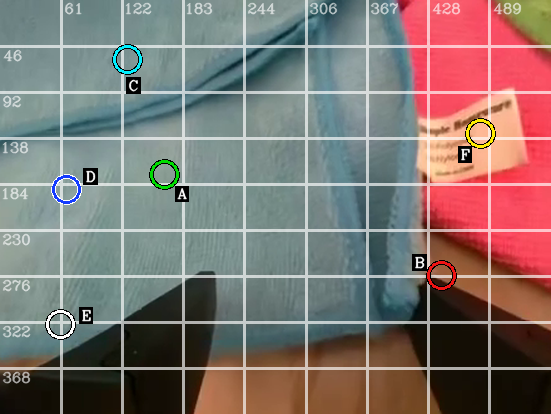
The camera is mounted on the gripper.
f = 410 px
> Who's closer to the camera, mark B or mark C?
mark B
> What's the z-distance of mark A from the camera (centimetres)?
14.0
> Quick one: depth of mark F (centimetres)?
10.8
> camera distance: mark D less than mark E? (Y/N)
N
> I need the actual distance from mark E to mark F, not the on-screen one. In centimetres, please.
13.5
